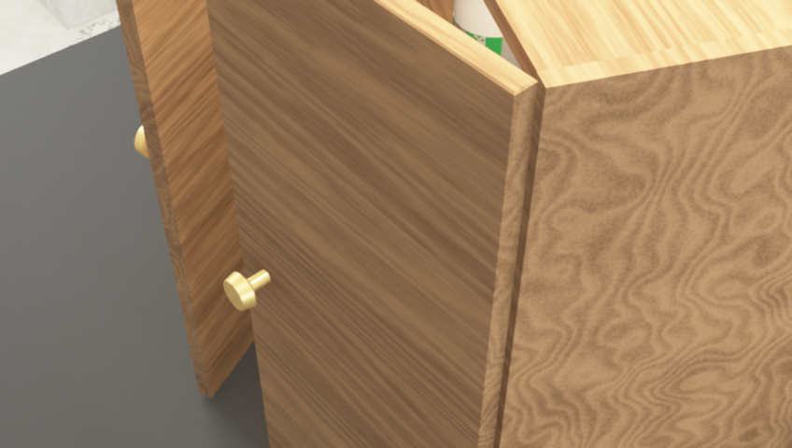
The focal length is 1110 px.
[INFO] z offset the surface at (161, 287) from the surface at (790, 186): 60.8 centimeters.
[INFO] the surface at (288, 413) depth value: 88.6 centimeters.
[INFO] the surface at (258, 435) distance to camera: 102.9 centimeters.
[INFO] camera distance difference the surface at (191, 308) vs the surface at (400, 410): 25.2 centimeters.
